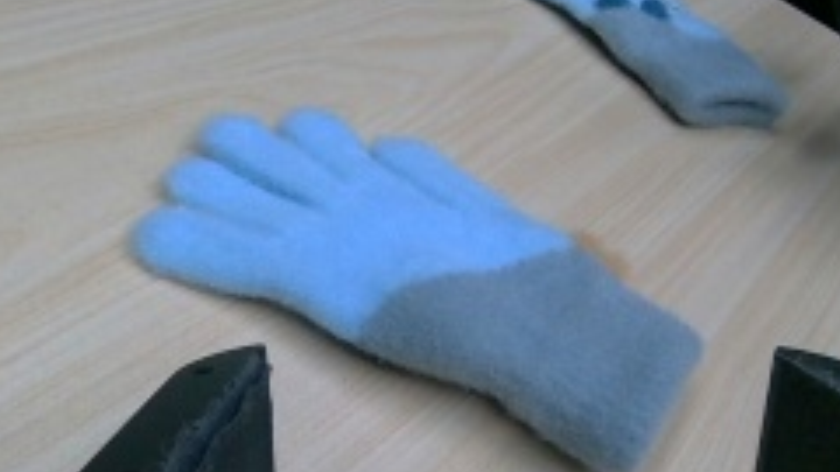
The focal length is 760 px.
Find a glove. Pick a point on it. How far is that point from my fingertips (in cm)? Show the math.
Where the fingertips would meet: at (516, 400), depth ≈ 11.4 cm
Glove: at (330, 225), depth ≈ 18.2 cm
Ahead = object depth - fingertip depth = 18.2 - 11.4 = 6.8 cm
Right of the fingertips ≈ -3.9 cm
Down from the fingertips ≈ -3.7 cm
Total distance = sqrt(ahead^2 + right^2 + down^2) = sqrt(6.8^2 + (-3.9)^2 + (-3.7)^2) = 8.7 cm
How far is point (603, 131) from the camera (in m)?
0.269
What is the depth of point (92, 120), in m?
0.195
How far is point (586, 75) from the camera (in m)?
0.291
